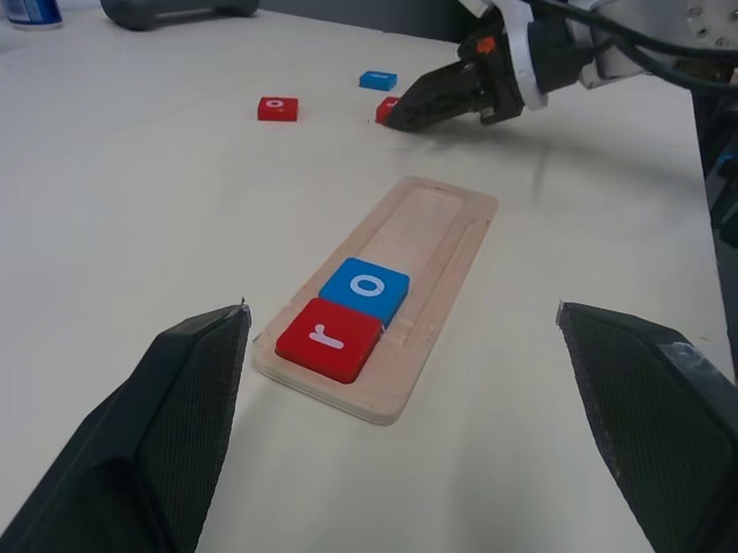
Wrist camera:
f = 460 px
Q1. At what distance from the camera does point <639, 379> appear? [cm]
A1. 7.5 cm.

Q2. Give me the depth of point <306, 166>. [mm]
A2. Roughly 299 mm from the viewpoint.

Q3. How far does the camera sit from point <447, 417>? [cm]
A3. Point <447, 417> sits about 15.8 cm away.

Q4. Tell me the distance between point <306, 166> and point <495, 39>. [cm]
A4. I get 14.5 cm.

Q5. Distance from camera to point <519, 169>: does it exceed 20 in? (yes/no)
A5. no

